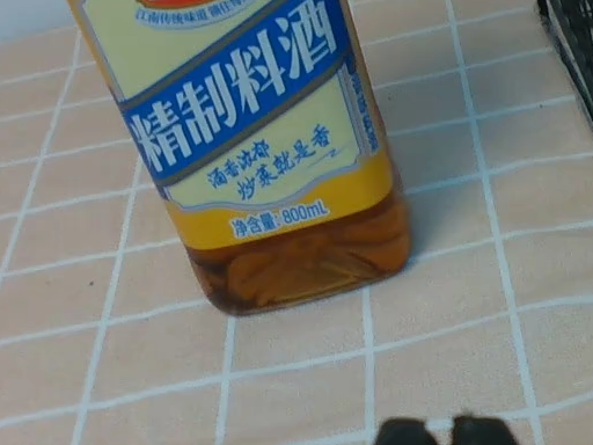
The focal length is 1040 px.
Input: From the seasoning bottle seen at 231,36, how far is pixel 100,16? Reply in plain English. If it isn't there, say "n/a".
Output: It comes to 1.5 in.
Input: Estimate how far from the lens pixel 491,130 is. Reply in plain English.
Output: About 17.5 in.
